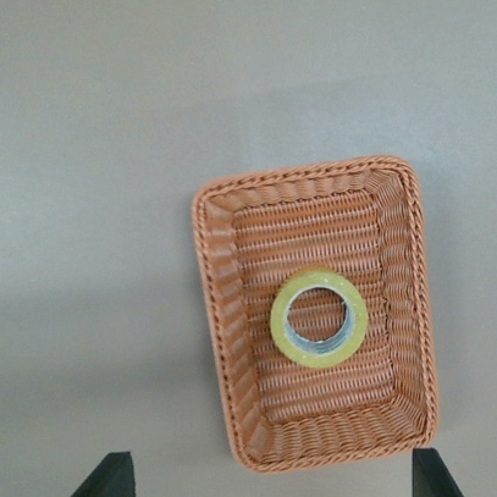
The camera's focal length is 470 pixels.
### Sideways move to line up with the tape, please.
right by 45 mm

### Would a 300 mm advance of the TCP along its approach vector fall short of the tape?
yep

